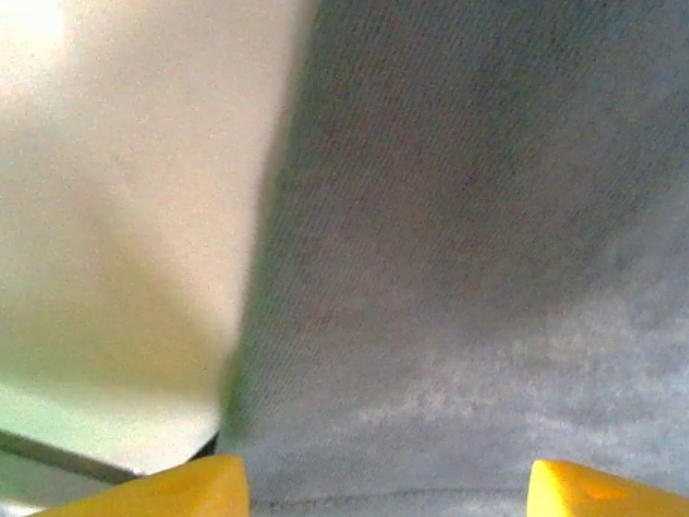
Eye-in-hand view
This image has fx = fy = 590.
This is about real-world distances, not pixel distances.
1. Say how far point <566, 448> is from point <253, 170>. Use a full sentence.
A string stretched from point <566, 448> to point <253, 170> would measure 9.3 centimetres.
2. Say how far point <598, 0> is from point <572, 71>. Use a full sentence.
A string stretched from point <598, 0> to point <572, 71> would measure 0.9 centimetres.
3. Say how far point <147, 189> is from point <511, 126>. Use a full sentence.
A string stretched from point <147, 189> to point <511, 126> would measure 4.8 centimetres.
4. How far is point <511, 126> from where the picture was taken? Tell me briefly.
Judging by eye, point <511, 126> is 7.8 centimetres from the camera.
5. Is it more than 17 centimetres from the camera to point <253, 170>? Reply YES or NO.
NO
